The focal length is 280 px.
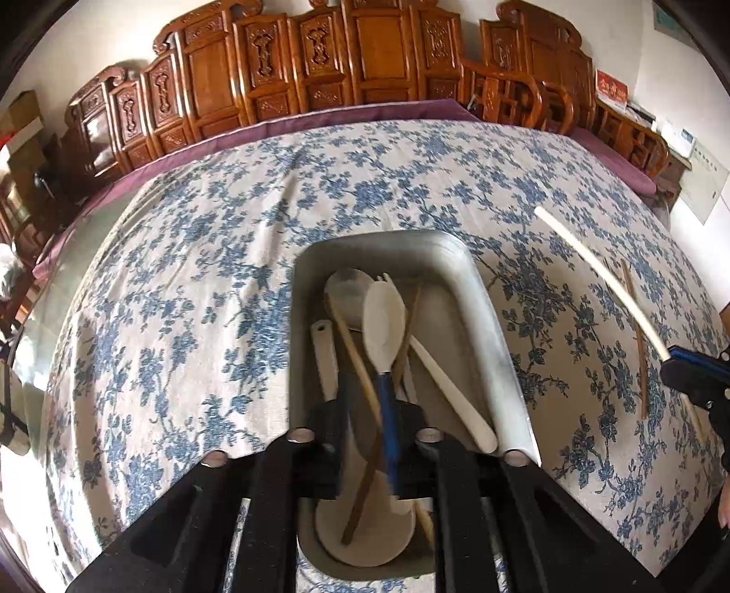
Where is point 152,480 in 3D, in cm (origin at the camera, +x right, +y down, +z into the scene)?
(-17.2, 14.4, 14.1)

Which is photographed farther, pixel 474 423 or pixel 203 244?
pixel 203 244

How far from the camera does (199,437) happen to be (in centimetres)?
16.7

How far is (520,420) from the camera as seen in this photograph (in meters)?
0.12

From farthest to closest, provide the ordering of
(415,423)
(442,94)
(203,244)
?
(442,94) > (203,244) > (415,423)

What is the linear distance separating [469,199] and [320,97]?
0.98 metres

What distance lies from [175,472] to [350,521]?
14.0cm

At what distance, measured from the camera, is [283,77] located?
848 millimetres

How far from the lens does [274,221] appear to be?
307mm

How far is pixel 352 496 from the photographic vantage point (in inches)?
5.23

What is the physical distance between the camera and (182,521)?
4.0cm

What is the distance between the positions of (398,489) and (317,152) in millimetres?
471

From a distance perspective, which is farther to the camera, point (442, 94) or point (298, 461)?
point (442, 94)

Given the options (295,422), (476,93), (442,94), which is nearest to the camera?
(295,422)

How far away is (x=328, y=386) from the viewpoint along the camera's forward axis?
0.546ft

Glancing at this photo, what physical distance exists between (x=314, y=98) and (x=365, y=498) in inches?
48.99

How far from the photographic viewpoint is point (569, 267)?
247mm

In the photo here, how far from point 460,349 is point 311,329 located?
112 millimetres

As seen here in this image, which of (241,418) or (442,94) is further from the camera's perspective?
(442,94)

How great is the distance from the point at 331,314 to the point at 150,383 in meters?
0.18

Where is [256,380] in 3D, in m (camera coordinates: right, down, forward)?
(-0.082, 0.062, 0.196)

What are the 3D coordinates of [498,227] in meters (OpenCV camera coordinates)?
(0.148, -0.078, 0.284)

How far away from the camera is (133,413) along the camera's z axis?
0.574 ft
